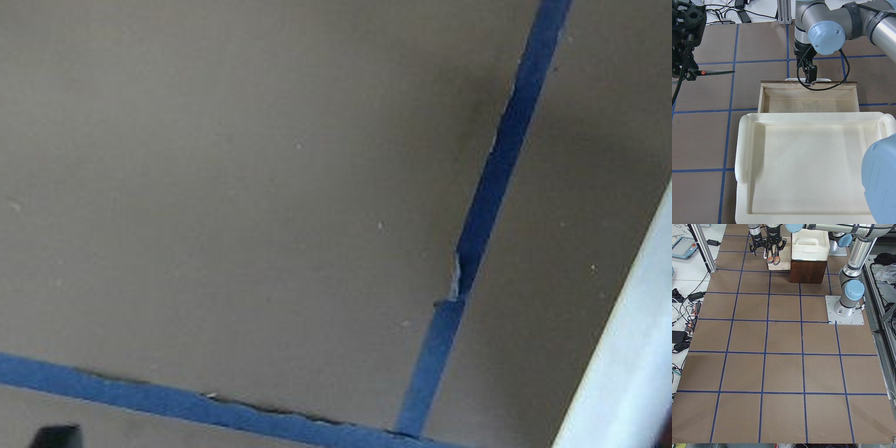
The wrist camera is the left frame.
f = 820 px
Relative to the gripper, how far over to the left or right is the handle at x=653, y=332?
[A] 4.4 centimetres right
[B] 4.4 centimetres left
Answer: A
